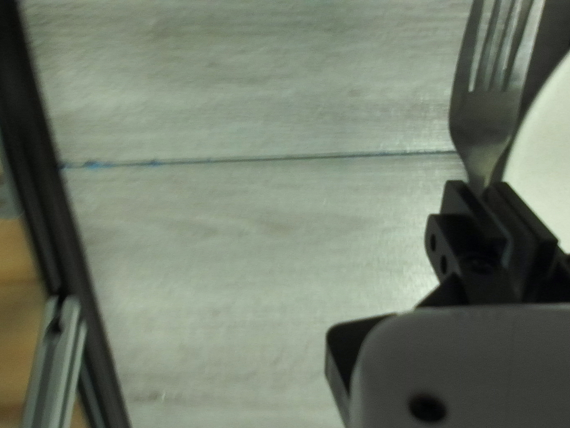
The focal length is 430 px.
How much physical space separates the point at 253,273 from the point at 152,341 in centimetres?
10.1

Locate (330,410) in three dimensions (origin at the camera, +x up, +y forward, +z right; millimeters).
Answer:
(-159, 345, 37)

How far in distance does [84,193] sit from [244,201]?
0.348 feet

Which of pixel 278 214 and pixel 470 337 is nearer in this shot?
pixel 470 337

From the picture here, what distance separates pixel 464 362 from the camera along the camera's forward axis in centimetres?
7.1

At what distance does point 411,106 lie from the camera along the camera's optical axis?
9.74 inches

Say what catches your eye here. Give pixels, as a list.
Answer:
- fork (487, 118)

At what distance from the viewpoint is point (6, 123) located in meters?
0.269

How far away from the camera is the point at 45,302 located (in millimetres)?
317

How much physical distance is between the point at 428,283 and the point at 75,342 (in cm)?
23.8

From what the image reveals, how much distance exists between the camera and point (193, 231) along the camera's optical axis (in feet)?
0.957

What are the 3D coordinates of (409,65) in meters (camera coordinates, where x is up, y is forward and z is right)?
(0.084, 0.239, 0.071)

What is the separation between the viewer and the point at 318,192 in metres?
0.273

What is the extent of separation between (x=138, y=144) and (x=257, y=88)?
83 millimetres

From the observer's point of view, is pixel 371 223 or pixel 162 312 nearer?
pixel 371 223

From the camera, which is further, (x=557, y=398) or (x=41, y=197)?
(x=41, y=197)

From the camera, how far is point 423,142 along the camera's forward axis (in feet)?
0.836

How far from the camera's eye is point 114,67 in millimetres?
255
